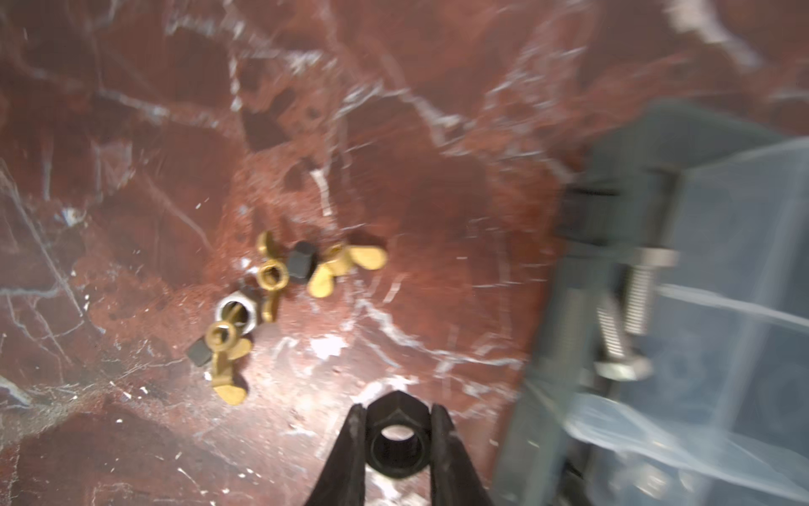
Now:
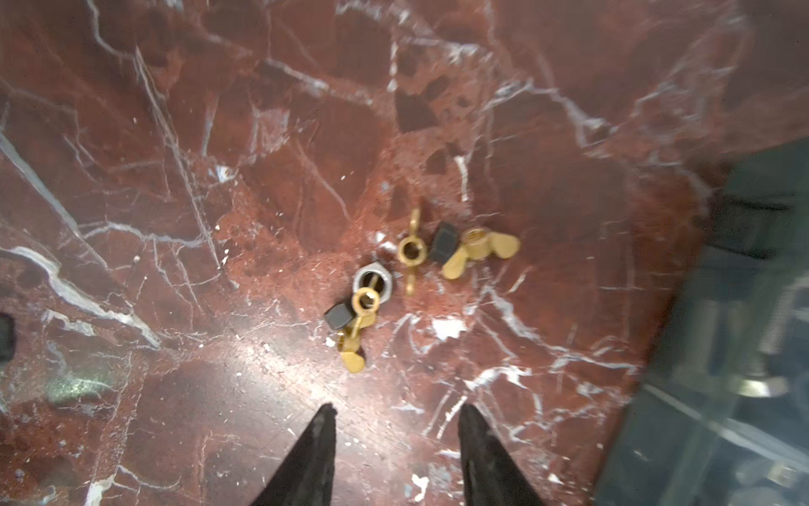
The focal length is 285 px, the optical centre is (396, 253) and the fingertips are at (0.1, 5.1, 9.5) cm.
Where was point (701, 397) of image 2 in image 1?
[557, 390]
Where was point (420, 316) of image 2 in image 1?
[297, 338]
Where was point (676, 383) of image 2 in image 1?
[544, 376]
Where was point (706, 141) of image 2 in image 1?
[564, 126]
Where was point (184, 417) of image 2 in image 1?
[68, 472]
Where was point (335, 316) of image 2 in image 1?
[195, 354]
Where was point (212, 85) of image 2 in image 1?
[44, 125]
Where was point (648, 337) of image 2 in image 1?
[529, 331]
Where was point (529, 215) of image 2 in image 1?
[395, 222]
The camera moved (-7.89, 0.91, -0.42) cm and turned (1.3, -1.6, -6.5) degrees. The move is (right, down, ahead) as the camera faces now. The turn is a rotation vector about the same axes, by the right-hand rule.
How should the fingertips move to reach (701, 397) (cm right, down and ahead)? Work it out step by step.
Same point in image 1: (557, 390)
Lens distortion: small
With the camera's turn undone = (557, 390) rotated by (-1.3, 1.6, 6.5) degrees = (552, 419)
Shift in x = 552 - 701 = -149 px
Pixels from centre = 552 - 396 = 156 px
Depth = (focal length * move right - pixels from centre * move ahead) / shift = (285 * (-7.89) - 156 * (-0.42)) / (-149) = (-2248.65 - (-65.52)) / (-149) = -2183.13 / (-149) = 14.7 cm
Right of the camera ~ 15.8 cm
Down from the camera ~ 6.9 cm
From the fingertips = (right, down, depth) - fingertips = (15.8, 6.9, 14.7) - (0.1, 5.1, 9.5) = (15.7, 1.8, 5.2) cm
If I closed now, would that point be between the fingertips? no
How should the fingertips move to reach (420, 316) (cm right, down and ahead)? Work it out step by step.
Same point in image 1: (297, 338)
Lens distortion: small
With the camera's turn undone = (297, 338) rotated by (-1.3, 1.6, 6.5) degrees = (296, 333)
Shift in x = 296 - 420 = -124 px
Pixels from centre = 296 - 396 = -100 px
Depth = (focal length * move right - pixels from centre * move ahead) / shift = (285 * (-7.89) - (-100) * (-0.42)) / (-124) = (-2248.65 - 42) / (-124) = -2290.65 / (-124) = 18.5 cm
Right of the camera ~ 1.5 cm
Down from the camera ~ 3.8 cm
From the fingertips = (right, down, depth) - fingertips = (1.5, 3.8, 18.5) - (0.1, 5.1, 9.5) = (1.4, -1.3, 9.0) cm
If I closed now, would that point be between the fingertips? no
